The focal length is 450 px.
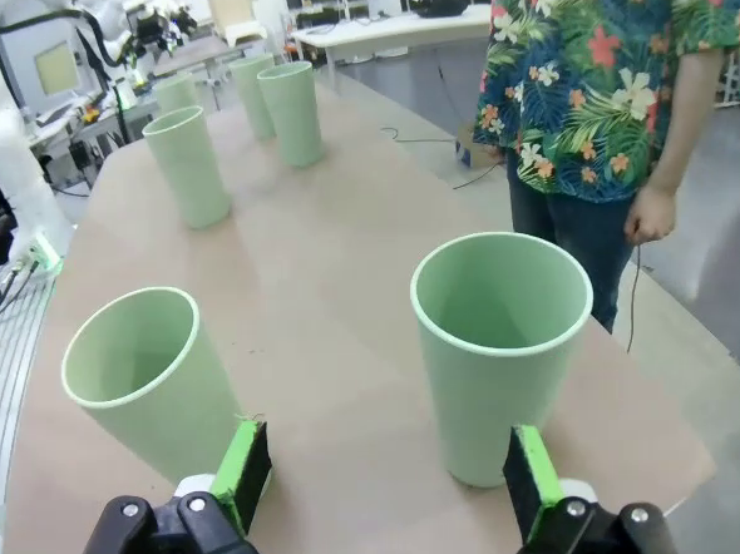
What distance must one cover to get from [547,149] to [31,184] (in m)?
1.033

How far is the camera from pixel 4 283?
0.872 meters

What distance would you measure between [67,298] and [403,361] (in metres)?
0.493

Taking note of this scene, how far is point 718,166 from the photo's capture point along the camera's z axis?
2331 millimetres

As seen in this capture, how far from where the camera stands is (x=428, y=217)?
55.5 cm

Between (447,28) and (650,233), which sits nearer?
(650,233)

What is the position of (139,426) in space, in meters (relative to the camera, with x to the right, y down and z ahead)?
(-0.111, 0.072, 0.189)

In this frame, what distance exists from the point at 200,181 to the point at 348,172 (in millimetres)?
227

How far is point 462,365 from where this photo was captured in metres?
0.190

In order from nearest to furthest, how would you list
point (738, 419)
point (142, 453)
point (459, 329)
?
point (142, 453) → point (459, 329) → point (738, 419)

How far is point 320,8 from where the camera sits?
15.952 ft

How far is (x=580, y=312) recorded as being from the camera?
0.662 feet

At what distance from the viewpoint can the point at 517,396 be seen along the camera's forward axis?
7.64 inches

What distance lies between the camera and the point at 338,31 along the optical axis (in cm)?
191.5

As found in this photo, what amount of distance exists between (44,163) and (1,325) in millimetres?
1951

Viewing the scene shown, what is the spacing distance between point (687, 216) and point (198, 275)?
240.0 cm

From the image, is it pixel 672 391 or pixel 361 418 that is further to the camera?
pixel 672 391

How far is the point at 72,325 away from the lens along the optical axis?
498mm

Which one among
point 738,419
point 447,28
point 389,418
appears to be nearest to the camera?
point 389,418

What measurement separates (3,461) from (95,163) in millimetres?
2232

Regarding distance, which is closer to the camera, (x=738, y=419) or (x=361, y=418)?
(x=361, y=418)

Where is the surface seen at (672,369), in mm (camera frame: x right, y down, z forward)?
(1085, 316, 1332)

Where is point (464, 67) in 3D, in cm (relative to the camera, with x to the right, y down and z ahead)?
(99.1, -219.2, 427.9)
